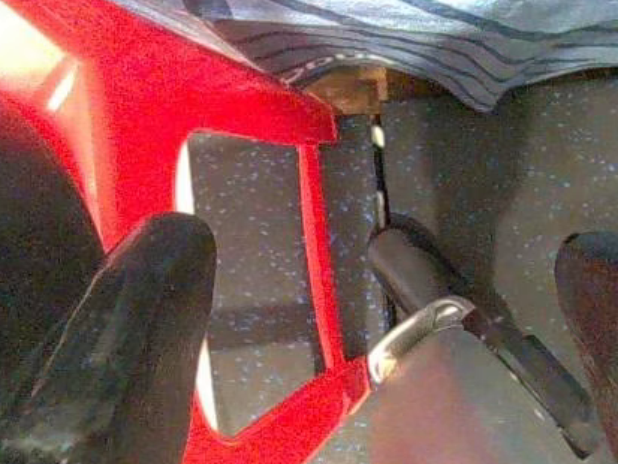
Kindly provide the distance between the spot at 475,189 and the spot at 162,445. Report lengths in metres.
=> 0.596 m
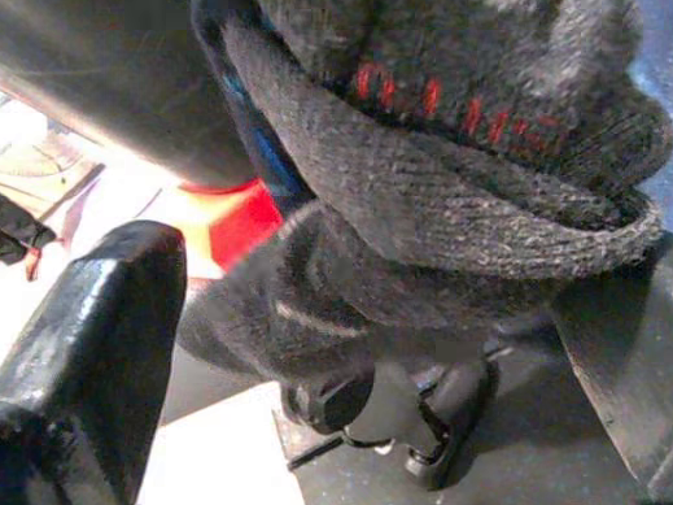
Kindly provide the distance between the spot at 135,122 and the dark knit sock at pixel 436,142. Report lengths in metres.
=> 0.316 m
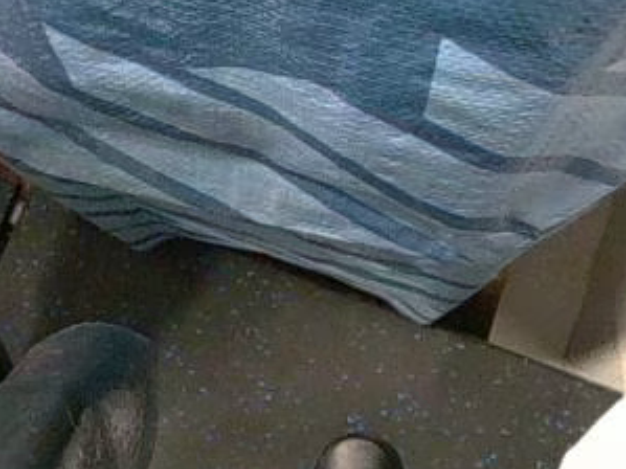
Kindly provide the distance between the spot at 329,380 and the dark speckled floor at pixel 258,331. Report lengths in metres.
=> 0.065 m
